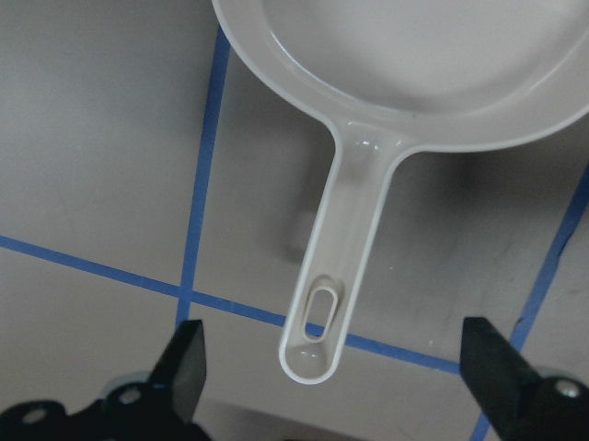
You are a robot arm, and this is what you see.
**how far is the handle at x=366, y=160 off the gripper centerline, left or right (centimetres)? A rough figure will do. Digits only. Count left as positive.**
-2

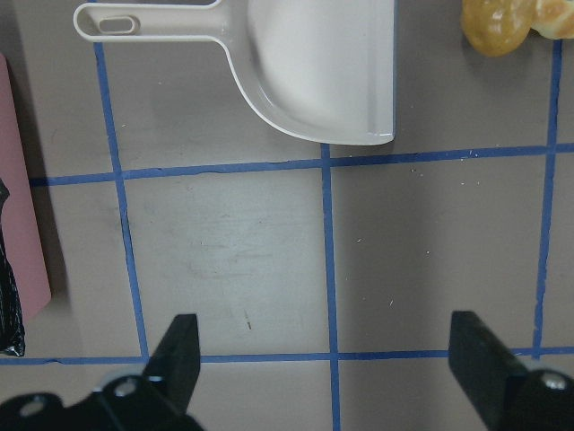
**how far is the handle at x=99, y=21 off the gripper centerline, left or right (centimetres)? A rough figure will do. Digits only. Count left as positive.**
19

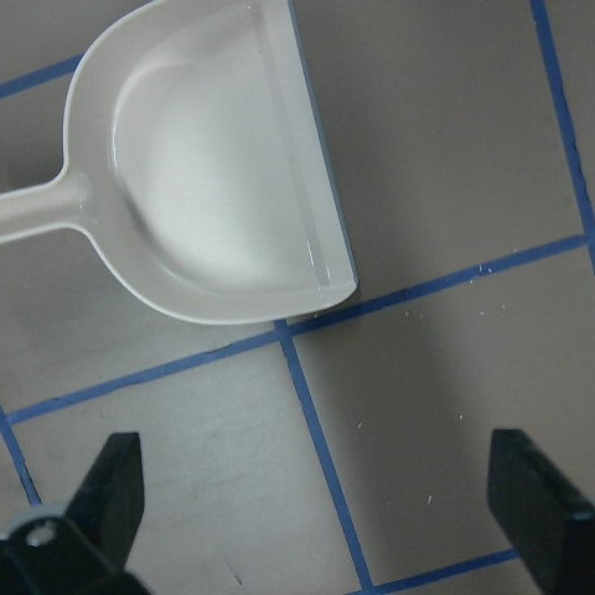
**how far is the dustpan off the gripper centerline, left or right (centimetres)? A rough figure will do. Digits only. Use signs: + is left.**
8

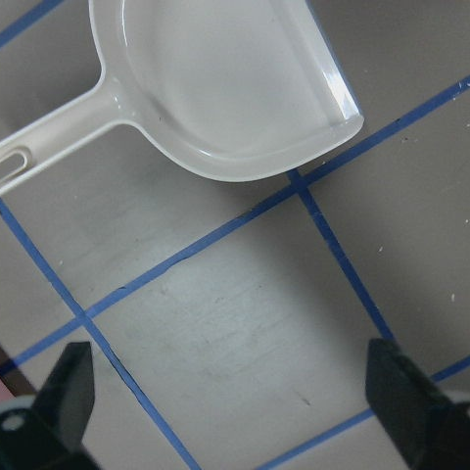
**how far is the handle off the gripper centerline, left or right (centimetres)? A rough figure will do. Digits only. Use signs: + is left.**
15

